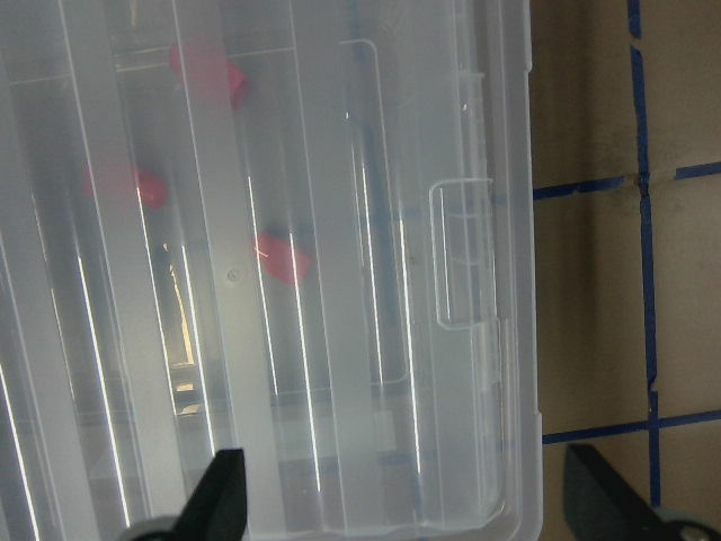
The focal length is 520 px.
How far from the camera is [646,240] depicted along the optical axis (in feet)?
1.556

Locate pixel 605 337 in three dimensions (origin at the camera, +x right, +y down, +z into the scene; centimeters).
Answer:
(22.5, 6.7, 49.1)

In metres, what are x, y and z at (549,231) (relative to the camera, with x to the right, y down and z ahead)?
(0.165, -0.032, 0.472)

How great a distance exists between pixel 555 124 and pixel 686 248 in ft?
0.552

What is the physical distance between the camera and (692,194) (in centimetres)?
46.7

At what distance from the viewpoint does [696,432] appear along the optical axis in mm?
510

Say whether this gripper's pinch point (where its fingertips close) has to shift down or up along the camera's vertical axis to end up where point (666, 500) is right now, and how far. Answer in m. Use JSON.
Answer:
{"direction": "down", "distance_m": 0.177}

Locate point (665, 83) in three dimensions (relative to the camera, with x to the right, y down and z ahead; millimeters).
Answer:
(258, -158, 449)

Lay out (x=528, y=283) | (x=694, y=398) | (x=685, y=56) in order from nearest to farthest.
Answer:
(x=528, y=283) → (x=685, y=56) → (x=694, y=398)

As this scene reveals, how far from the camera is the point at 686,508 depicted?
52.5cm

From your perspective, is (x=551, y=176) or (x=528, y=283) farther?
(x=551, y=176)

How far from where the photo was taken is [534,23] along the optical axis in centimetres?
43.8

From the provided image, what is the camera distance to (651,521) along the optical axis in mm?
110

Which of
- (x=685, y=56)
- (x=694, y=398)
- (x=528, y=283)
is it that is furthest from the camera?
(x=694, y=398)

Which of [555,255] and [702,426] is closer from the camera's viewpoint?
[555,255]

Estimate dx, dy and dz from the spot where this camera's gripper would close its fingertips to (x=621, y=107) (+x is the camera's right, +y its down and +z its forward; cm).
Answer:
(21.0, -19.9, 29.3)

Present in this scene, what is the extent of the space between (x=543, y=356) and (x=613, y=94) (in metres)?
0.244

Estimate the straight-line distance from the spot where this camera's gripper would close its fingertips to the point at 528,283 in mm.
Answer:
153

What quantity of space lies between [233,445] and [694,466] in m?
0.463

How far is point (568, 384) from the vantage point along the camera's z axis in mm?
499

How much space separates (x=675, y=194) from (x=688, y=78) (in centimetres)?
10.0

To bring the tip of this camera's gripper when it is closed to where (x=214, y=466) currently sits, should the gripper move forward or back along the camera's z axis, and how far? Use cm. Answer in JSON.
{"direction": "back", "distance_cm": 2.6}

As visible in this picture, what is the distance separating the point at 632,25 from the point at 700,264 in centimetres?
22.2

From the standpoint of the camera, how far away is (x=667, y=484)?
52.0cm

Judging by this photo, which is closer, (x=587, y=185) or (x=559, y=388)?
(x=587, y=185)

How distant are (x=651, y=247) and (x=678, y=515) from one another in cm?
27.7

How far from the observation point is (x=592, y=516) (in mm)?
127
